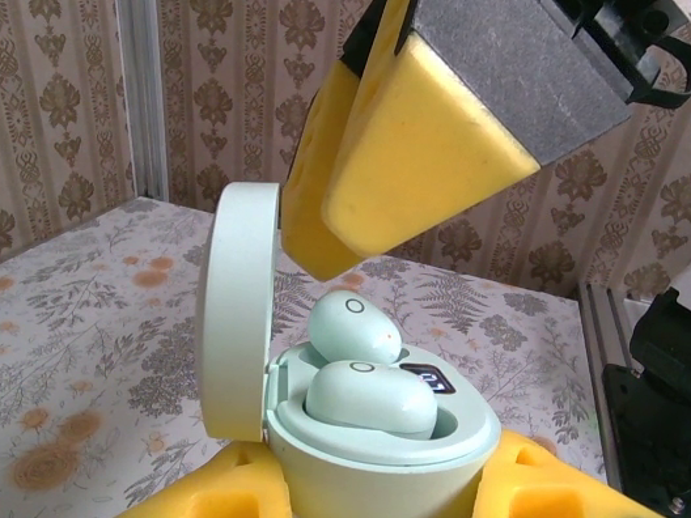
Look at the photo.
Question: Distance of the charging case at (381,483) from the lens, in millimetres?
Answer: 78

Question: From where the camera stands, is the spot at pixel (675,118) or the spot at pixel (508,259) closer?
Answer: spot at pixel (675,118)

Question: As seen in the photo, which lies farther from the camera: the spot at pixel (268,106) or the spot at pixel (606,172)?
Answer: spot at pixel (268,106)

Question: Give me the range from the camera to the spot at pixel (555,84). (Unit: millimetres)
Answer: 100

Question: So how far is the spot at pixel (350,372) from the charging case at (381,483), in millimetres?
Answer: 20

